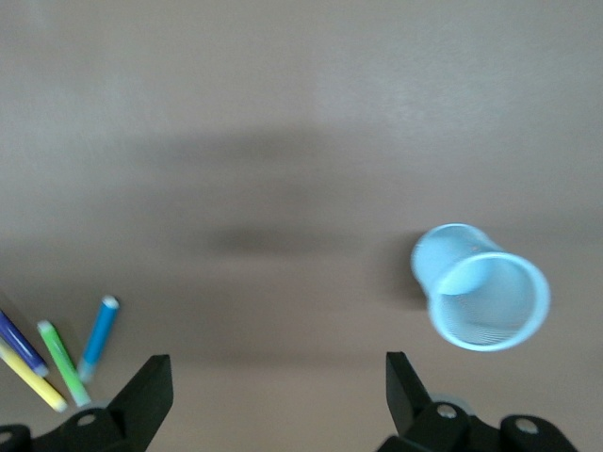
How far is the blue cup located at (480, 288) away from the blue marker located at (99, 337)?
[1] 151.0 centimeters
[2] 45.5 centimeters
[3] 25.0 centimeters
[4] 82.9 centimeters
2
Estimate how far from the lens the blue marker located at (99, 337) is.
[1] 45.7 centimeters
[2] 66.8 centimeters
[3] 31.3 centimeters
1
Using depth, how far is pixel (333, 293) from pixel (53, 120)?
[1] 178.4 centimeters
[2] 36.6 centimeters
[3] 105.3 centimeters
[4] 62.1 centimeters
2
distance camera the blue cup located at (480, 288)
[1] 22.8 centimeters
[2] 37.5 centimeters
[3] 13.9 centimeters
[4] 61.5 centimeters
2
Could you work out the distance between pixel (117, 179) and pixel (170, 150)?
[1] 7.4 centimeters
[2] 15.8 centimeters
1
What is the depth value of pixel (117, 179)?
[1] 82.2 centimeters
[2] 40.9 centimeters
2
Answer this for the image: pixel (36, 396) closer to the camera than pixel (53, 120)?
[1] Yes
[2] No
2
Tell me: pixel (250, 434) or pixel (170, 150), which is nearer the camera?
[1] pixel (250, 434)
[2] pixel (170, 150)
2
